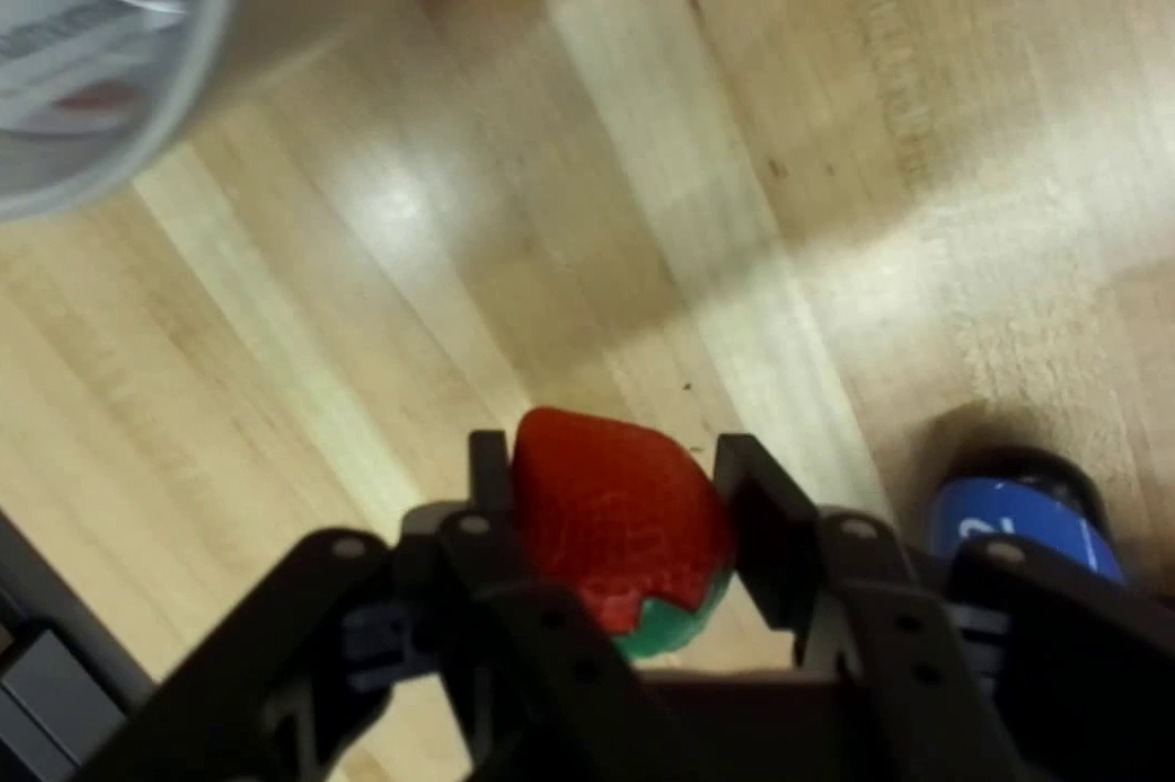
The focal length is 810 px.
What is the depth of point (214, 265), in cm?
24.5
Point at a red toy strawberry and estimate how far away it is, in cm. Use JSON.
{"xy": [607, 518], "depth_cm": 14.5}
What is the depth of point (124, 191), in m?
0.241
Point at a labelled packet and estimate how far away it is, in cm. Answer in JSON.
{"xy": [30, 66], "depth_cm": 12.4}
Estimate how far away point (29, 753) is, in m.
2.411
